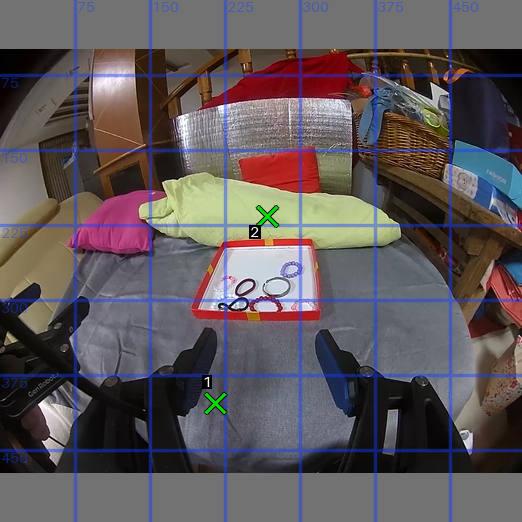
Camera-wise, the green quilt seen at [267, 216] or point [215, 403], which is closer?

Point [215, 403]

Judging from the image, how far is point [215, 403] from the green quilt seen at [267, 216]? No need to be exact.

48 centimetres

